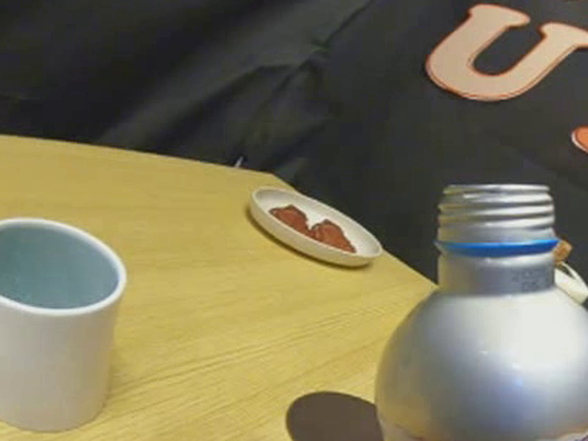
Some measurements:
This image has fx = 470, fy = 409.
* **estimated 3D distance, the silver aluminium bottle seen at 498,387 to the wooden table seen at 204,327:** 30 centimetres
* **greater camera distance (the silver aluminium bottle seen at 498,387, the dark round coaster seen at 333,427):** the dark round coaster
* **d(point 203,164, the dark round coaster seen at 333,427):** 56 centimetres
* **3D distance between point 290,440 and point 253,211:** 39 centimetres
